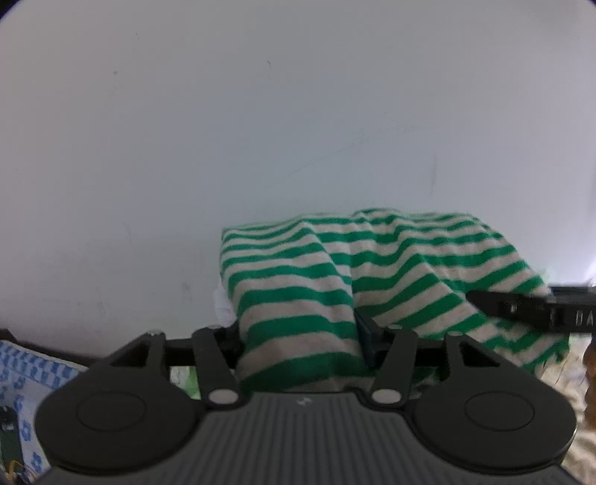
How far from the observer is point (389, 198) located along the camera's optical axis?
31.3 centimetres

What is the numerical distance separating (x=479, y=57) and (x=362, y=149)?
19.3 cm

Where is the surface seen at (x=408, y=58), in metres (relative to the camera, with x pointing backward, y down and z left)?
(-0.215, -0.188, -0.101)

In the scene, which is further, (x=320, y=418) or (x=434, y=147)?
(x=434, y=147)

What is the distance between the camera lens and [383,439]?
4.5cm

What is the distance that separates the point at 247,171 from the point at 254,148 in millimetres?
25

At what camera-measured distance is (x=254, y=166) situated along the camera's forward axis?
0.258 metres

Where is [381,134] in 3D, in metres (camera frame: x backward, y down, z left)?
(-0.263, -0.116, -0.077)

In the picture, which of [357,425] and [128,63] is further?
[128,63]

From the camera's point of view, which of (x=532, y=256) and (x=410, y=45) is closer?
(x=410, y=45)

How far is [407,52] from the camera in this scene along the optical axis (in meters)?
0.211

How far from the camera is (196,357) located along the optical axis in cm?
7.6

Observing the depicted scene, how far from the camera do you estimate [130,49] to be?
0.518ft

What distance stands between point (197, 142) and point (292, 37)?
0.130 meters

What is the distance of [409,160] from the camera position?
28.7 centimetres

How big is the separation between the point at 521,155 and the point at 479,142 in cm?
10.3

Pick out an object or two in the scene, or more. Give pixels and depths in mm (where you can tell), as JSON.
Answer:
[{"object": "plain white wall", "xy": [260, 130], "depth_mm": 238}, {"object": "blue-patterned fabric", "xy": [26, 373]}]

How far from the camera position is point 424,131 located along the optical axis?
0.269m
